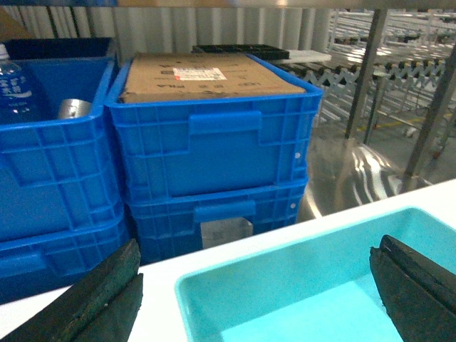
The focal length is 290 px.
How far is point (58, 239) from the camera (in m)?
0.388
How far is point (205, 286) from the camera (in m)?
0.285
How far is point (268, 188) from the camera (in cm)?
50.0
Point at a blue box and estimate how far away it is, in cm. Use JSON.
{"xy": [189, 147], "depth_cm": 42.6}
